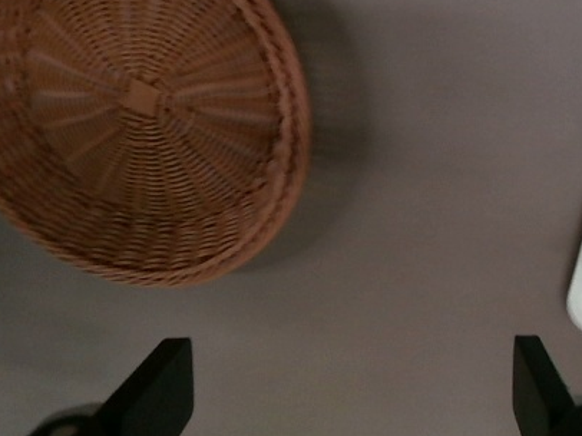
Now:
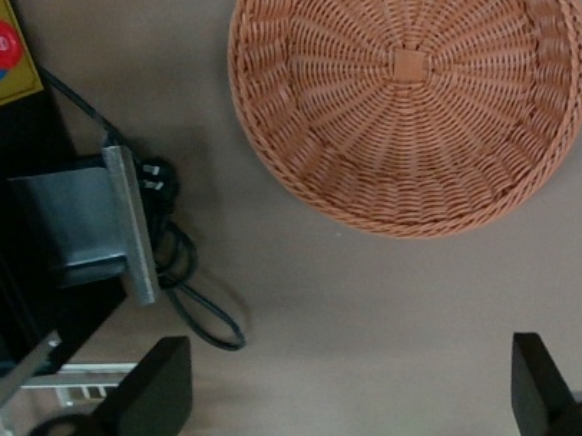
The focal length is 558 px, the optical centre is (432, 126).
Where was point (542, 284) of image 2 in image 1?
[255, 361]
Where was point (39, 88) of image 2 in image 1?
out of view
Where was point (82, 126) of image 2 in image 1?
out of view
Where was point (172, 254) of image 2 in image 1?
out of view
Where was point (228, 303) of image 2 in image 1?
out of view
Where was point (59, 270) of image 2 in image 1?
out of view
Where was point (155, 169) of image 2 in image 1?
out of view
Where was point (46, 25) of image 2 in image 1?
out of view
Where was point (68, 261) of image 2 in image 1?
out of view
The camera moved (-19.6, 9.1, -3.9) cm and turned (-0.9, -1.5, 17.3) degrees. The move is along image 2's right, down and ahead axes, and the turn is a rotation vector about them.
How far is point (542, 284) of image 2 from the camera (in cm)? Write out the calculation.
In image 1: (255, 361)
Lens distortion: small
Corrected for the turn = (255, 361) rotated by (0.9, 1.5, -17.3) degrees = (347, 389)
Parallax in x = 347 − 542 = -195 px
Pixels from centre = 347 − 432 = -85 px
Depth = (focal length × move right − pixels from centre × move ahead) ÷ parallax = (558 × (-19.6) − (-85) × (-3.9)) ÷ (-195) = (-10936.8 − 331.5) ÷ (-195) = -11268.3 ÷ (-195) = 57.8 cm
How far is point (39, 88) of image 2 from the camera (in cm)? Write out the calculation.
In image 1: out of view, so can't triangulate
Depth ≈ 50.2 cm
